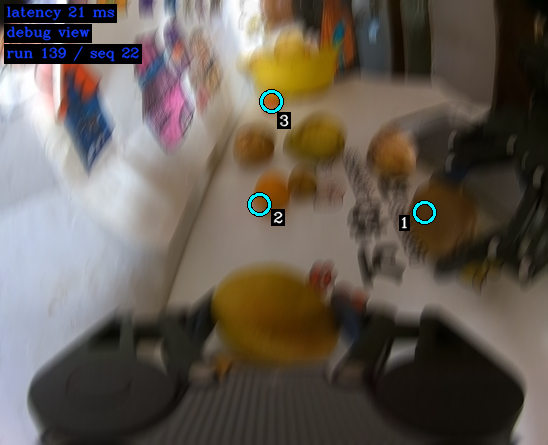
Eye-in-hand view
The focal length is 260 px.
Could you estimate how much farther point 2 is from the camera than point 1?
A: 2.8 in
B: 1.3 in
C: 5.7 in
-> A
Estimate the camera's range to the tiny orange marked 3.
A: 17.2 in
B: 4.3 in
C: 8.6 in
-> A
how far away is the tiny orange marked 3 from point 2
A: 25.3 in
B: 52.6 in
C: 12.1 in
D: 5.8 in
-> C
